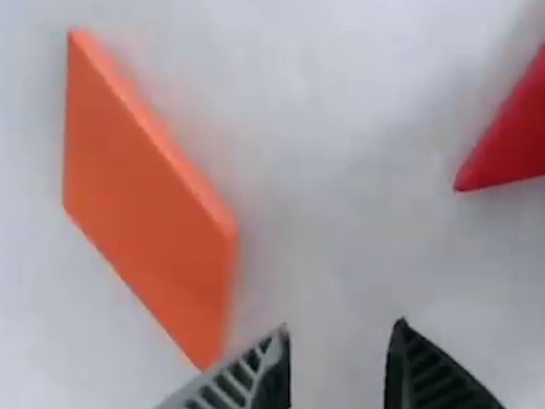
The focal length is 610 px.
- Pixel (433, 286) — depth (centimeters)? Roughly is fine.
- Roughly 13 cm.
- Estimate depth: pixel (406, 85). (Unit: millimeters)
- 122 mm or so.
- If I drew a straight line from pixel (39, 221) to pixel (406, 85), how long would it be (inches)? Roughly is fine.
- Around 3 in.
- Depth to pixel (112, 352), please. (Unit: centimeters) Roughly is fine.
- I'd say 15 cm.
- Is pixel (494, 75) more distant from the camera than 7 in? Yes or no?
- no
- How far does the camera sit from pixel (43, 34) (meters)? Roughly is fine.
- That's 0.13 m.
